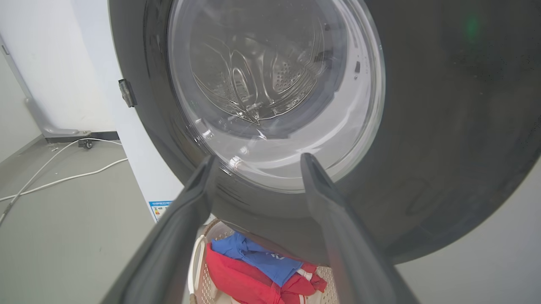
Q: is the point at (144, 171) more distant from the lens than the point at (476, 250)
Answer yes or no.
A: No
Q: What's the depth to the point at (139, 148)? Reply in plain English.
A: That's 45.0 cm.
Q: what depth is the point at (97, 62) at
Reply in plain English.
A: Around 34.5 cm.
Q: I want to know how far the point at (442, 293) is from the camera. Reply in plain English.
A: It's about 50.1 cm away.
